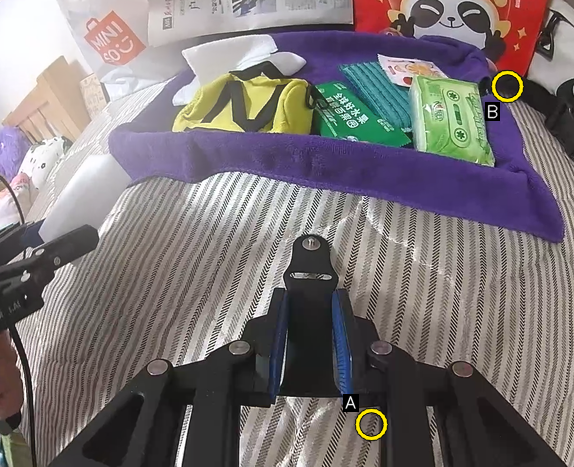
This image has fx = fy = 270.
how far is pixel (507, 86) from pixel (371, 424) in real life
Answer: 0.356 metres
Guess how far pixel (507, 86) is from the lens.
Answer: 0.197 metres
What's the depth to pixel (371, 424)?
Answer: 0.102 metres
